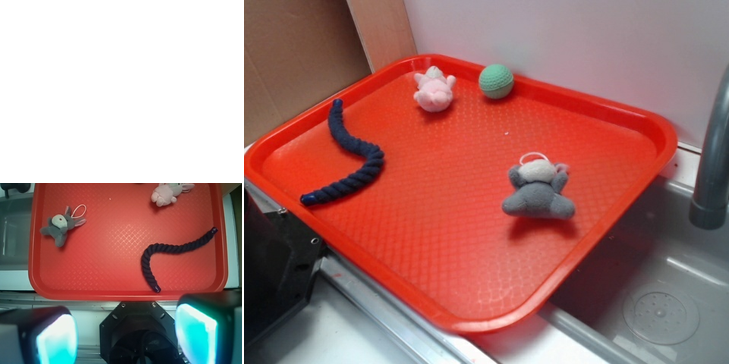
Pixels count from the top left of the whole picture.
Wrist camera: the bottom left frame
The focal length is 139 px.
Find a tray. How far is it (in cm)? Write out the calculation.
Location: (105, 276)
Edges: (30, 231), (224, 231)
Size in the image = 224 - 30 = 194 px
Physical size ≈ 40.9 cm
Depth = focal length * physical size / size in the image = 139 * 40.9 / 194 = 29.3 cm
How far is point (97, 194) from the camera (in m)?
0.298
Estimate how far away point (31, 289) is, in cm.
28.6
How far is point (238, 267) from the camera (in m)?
0.297
